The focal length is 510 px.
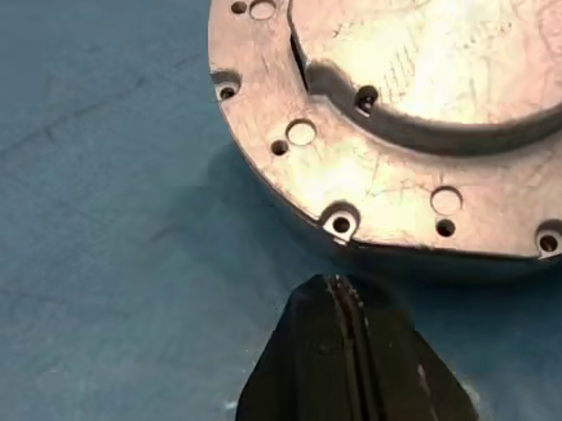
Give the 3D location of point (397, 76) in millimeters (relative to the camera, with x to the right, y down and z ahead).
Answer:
(21, -24, 94)

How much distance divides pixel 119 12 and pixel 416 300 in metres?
0.150

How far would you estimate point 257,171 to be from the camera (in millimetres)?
99

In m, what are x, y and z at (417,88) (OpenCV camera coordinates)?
(0.025, -0.022, 0.093)

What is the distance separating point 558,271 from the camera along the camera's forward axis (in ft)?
0.354

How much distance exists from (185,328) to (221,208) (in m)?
0.032

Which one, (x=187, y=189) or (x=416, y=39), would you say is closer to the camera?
(x=416, y=39)

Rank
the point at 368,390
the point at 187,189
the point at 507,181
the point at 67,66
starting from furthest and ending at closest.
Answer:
the point at 67,66
the point at 187,189
the point at 507,181
the point at 368,390

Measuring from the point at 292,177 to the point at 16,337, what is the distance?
0.223 ft

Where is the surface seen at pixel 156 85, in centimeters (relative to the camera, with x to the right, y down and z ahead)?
(-3.8, -3.8, 15.9)

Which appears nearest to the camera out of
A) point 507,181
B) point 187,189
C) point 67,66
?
point 507,181

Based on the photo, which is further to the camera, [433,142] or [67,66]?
[67,66]

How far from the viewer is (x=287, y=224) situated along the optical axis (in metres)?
0.112

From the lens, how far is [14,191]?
0.132 meters

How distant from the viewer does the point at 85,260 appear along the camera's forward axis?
11.7 cm

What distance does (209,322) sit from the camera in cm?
10.5

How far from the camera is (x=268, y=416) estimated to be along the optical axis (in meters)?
0.064

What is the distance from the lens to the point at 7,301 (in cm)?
11.2

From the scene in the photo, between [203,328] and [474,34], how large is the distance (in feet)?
0.255

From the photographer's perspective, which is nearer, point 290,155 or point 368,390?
point 368,390

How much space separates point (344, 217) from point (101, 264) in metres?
0.059

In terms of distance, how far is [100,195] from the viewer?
0.130 m
